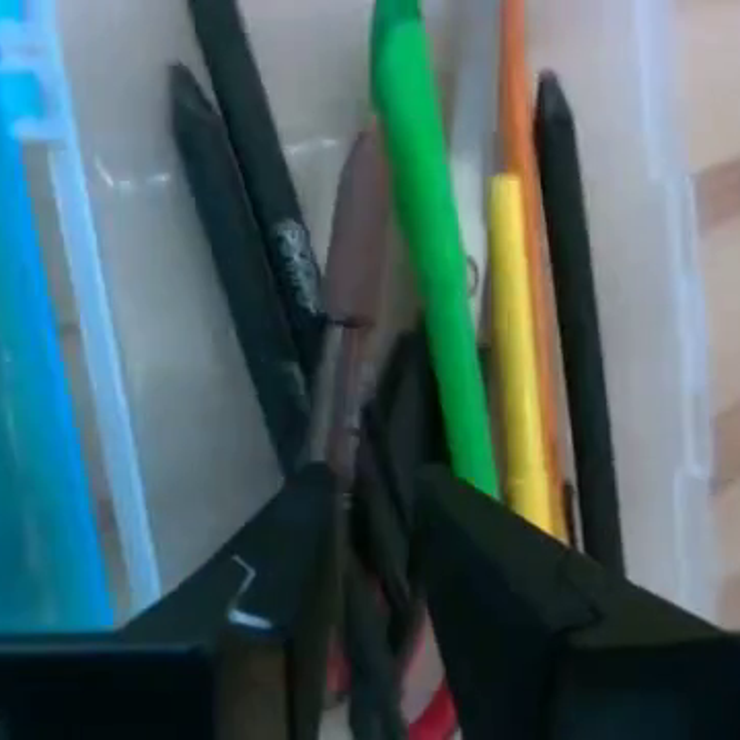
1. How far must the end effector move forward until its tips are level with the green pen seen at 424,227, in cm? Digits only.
4.7
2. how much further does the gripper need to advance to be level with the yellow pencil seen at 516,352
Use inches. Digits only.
2.2
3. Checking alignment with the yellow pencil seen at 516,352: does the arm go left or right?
right
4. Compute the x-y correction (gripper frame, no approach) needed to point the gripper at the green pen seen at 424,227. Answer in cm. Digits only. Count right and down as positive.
[+1.3, -3.7]
